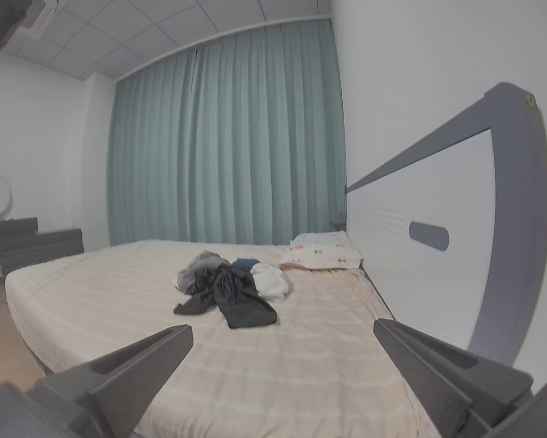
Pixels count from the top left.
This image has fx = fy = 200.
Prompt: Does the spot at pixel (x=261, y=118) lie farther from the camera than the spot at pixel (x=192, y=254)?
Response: yes

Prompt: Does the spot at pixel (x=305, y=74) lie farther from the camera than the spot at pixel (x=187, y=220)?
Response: no

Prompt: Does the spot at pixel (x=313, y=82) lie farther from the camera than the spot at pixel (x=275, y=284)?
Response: yes

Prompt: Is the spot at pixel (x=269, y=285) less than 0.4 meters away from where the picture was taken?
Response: no

